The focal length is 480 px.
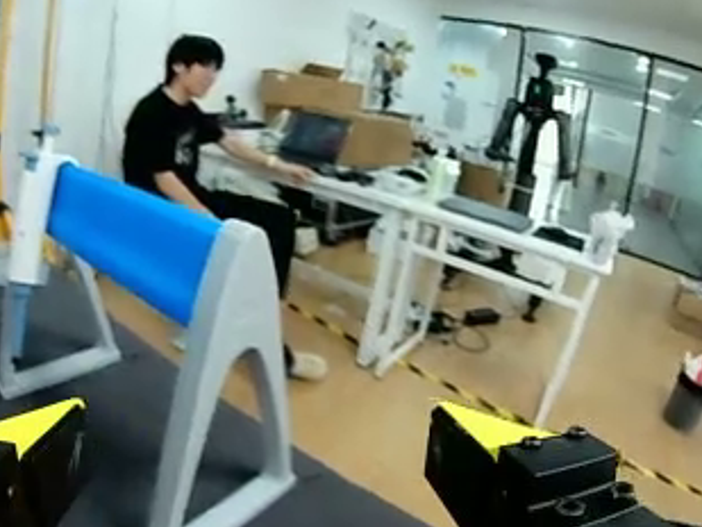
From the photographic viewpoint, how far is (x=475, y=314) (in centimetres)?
270.5

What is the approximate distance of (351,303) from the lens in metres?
2.675

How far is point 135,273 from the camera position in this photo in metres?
0.305

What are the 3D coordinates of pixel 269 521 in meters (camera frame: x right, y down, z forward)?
(-0.063, 0.230, 0.378)

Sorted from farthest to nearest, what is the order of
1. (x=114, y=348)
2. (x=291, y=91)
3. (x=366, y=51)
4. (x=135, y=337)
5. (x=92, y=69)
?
(x=366, y=51) > (x=291, y=91) > (x=92, y=69) > (x=135, y=337) > (x=114, y=348)

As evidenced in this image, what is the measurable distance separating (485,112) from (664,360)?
3895 mm

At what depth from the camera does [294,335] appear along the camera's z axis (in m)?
2.234

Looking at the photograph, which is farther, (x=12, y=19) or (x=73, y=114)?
(x=73, y=114)

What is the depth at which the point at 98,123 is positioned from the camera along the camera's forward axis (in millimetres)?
2357

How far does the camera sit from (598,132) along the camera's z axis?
4881mm

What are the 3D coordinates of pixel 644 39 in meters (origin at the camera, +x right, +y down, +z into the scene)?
(3.454, -2.390, 4.257)

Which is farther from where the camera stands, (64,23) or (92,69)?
(92,69)

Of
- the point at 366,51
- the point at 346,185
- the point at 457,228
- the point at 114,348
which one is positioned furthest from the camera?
the point at 366,51

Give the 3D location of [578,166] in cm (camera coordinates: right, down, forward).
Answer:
(270.1, -106.8, 510.0)

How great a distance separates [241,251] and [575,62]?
5.851 m

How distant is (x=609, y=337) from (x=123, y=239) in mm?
3111

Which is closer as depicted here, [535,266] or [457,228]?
[457,228]

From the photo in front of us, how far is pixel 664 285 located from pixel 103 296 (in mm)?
4745

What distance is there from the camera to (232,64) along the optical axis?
10.157ft

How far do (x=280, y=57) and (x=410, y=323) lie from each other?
231.6 cm

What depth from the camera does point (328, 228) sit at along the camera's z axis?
336.4 centimetres

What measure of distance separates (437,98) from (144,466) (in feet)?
19.416

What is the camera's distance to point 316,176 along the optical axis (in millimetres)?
1950
